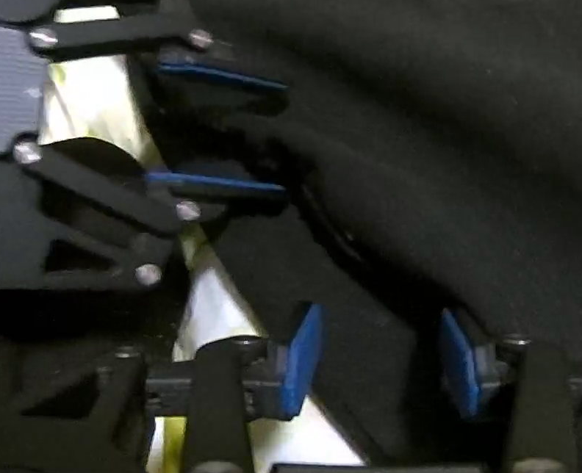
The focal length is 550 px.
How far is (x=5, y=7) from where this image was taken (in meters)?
0.141

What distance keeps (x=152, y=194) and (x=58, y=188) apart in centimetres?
3.2

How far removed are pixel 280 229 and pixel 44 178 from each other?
8.3 centimetres

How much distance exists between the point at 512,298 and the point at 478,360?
5.7 centimetres

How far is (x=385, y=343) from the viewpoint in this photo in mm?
167

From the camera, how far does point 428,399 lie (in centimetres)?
15.6

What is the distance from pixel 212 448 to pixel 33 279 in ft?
0.357

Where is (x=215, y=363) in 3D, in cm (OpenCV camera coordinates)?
(-1.4, 2.4, 9.9)

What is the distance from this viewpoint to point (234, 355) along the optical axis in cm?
10.4

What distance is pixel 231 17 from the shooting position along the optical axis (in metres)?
0.251

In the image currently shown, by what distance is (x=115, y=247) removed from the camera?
170 millimetres

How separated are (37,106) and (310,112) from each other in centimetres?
11.4

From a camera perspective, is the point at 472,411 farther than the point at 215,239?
No

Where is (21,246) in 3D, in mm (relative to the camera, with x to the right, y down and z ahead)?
(-82, 4, 151)

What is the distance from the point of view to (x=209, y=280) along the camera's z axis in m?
0.207

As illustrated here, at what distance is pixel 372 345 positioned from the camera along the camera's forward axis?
16.7cm

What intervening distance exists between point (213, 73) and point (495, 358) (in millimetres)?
149

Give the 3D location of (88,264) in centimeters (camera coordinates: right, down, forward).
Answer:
(-6.5, 1.0, 16.6)

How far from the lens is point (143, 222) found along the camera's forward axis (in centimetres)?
17.2
